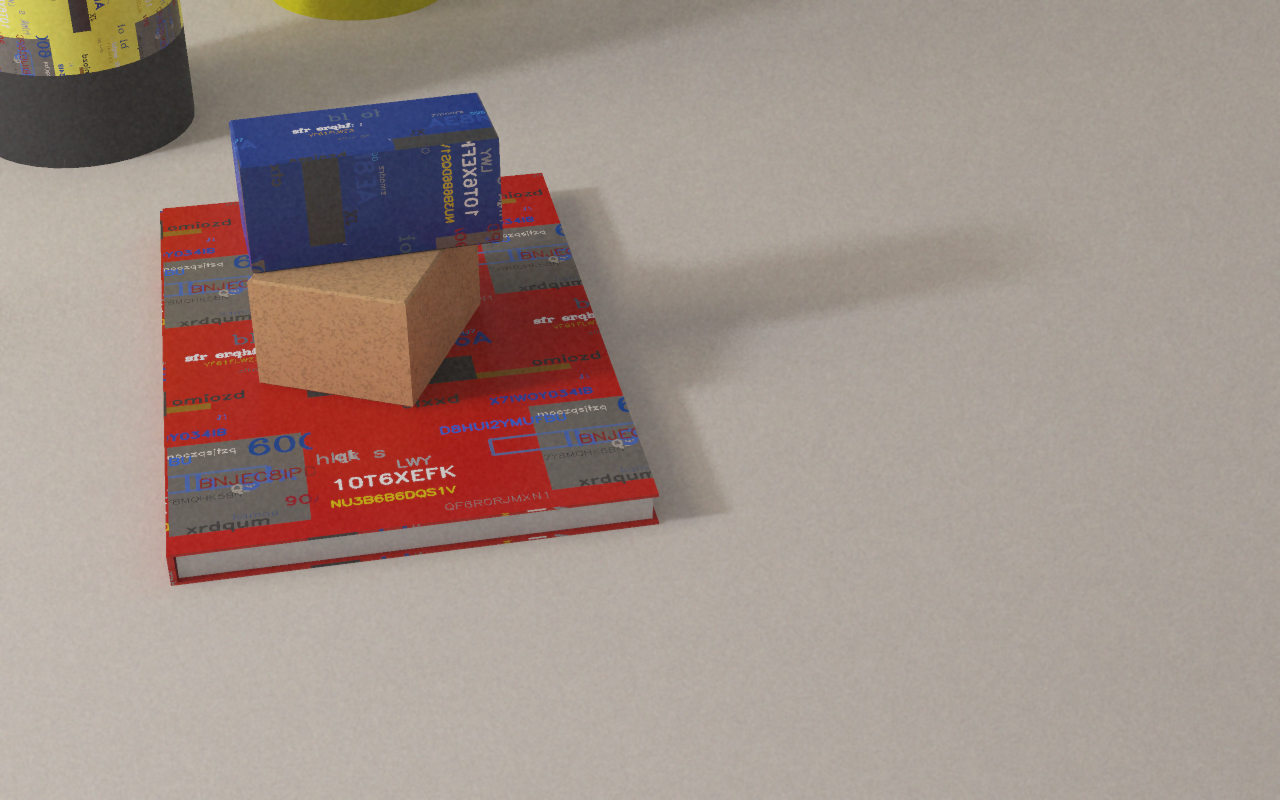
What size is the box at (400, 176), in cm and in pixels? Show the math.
Actual size ≈ 8.1 cm
Edges: (238, 197), (499, 164)
Size in pixels = sqrt((499 - 238)^2 + (197 - 164)^2) = 263 px
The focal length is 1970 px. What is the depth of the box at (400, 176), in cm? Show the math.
Distance from the camera = focal length * actual size / size in pixels = 1970 * 8.1 / 263 = 60.7 cm
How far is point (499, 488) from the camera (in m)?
0.589
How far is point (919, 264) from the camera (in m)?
0.723
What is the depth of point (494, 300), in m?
0.679
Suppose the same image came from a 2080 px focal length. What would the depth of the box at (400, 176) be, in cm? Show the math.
Distance from the camera = focal length * actual size / size in pixels = 2080 * 8.1 / 263 = 64.1 cm
